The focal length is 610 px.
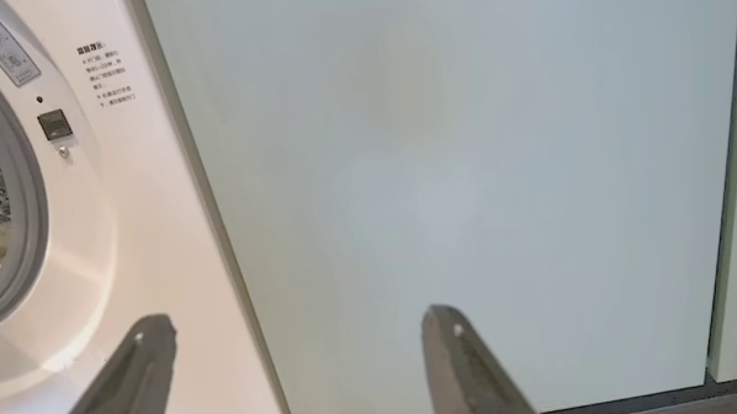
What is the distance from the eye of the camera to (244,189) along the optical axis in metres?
0.492

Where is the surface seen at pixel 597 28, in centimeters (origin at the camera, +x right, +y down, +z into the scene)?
(16.4, -12.8, 46.4)

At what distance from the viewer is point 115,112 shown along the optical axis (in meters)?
0.454

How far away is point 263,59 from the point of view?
1.474 feet

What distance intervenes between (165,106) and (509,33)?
262 millimetres

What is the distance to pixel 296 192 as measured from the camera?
498 millimetres

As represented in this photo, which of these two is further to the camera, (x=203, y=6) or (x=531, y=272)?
(x=531, y=272)

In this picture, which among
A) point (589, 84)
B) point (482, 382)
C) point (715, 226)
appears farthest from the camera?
point (715, 226)

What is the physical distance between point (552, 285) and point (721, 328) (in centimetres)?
17.9

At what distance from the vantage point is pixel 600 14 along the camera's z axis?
0.459 m

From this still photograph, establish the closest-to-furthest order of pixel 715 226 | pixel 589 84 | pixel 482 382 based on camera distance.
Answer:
pixel 482 382, pixel 589 84, pixel 715 226

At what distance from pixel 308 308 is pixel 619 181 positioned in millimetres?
285

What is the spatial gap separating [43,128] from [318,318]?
28.9cm

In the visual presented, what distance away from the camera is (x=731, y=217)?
1.786ft

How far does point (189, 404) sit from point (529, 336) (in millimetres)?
345

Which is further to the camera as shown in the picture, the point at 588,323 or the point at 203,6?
the point at 588,323

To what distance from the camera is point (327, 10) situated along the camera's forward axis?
17.26 inches

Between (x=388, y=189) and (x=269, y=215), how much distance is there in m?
0.102

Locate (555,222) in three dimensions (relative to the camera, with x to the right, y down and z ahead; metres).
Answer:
(0.157, 0.014, 0.532)

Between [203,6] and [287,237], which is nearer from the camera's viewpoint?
[203,6]

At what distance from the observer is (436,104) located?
477 mm

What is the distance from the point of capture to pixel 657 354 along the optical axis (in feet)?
1.995

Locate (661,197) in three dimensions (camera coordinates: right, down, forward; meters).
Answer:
(0.242, -0.006, 0.530)
